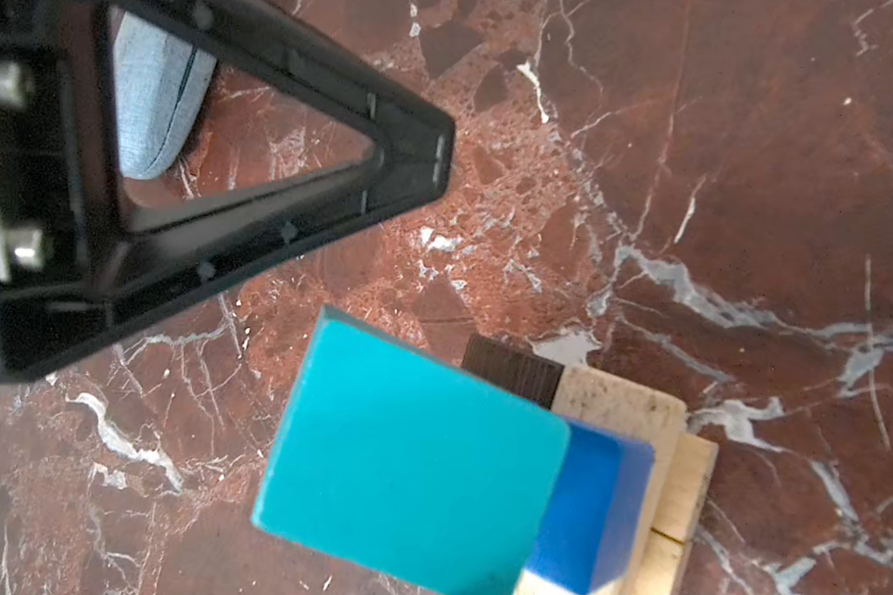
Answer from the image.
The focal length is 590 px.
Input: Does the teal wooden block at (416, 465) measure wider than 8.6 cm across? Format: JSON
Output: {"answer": false}
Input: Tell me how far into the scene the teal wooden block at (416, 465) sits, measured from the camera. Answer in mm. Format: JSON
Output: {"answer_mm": 85}
